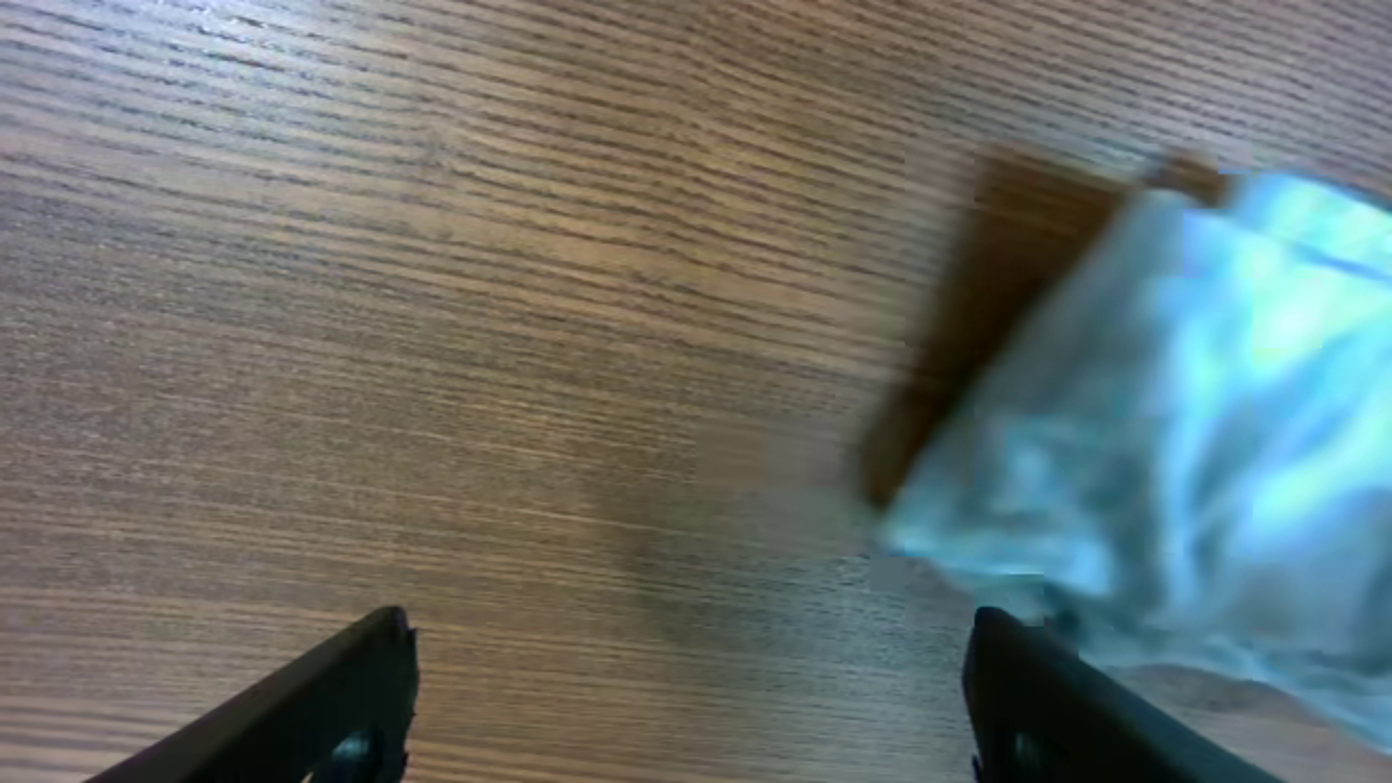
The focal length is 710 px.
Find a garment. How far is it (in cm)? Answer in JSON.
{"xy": [1147, 492], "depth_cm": 14.8}
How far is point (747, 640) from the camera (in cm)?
17.7
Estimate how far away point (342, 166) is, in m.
0.12
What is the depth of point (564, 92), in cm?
12.2
